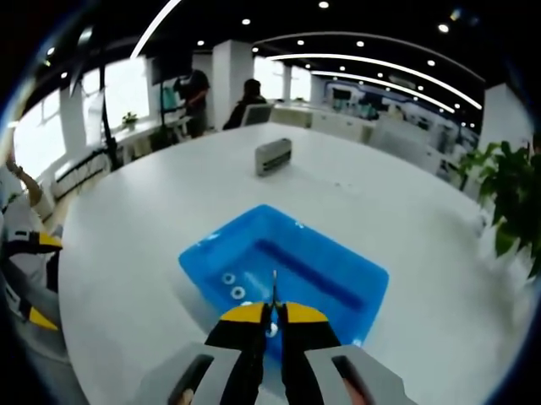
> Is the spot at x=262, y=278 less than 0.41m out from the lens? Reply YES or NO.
YES
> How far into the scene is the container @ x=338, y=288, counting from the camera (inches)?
7.1in
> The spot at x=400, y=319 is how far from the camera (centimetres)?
14.3cm
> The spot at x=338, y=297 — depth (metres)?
0.174m
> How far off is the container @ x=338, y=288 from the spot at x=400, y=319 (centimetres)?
9.4cm
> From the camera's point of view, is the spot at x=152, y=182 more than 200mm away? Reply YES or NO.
YES
